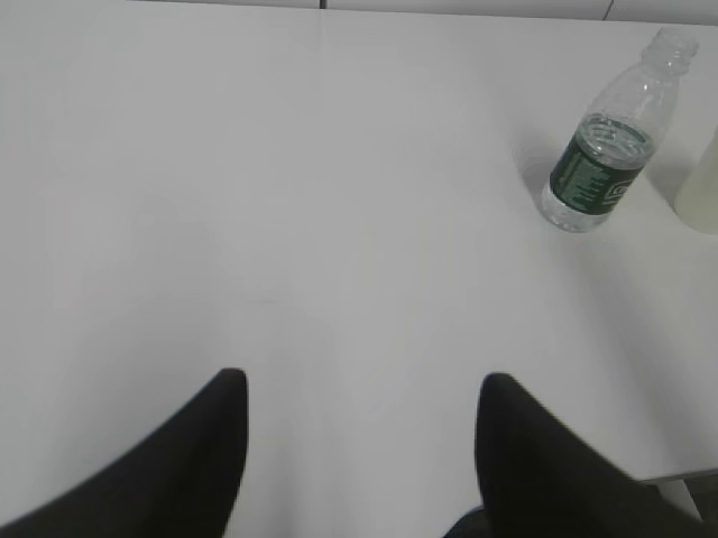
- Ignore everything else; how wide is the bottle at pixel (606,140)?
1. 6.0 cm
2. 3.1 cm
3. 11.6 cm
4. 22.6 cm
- 1
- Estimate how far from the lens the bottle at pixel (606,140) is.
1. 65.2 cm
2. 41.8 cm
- 2
